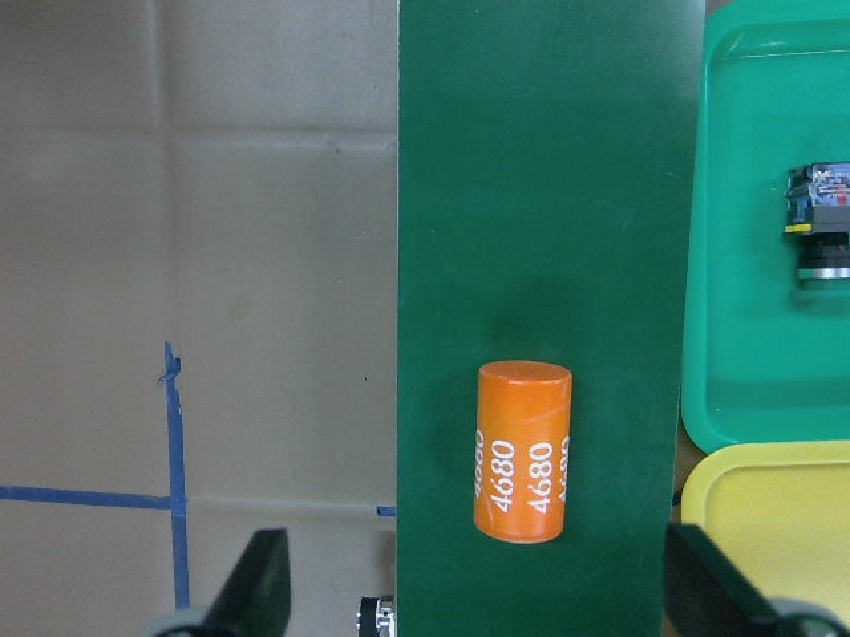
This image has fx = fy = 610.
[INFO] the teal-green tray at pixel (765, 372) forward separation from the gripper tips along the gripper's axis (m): 0.22
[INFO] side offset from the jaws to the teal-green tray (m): 0.20 right
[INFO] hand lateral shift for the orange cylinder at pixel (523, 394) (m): 0.03 right
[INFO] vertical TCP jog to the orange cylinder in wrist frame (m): 0.01 up
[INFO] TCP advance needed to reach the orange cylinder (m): 0.13
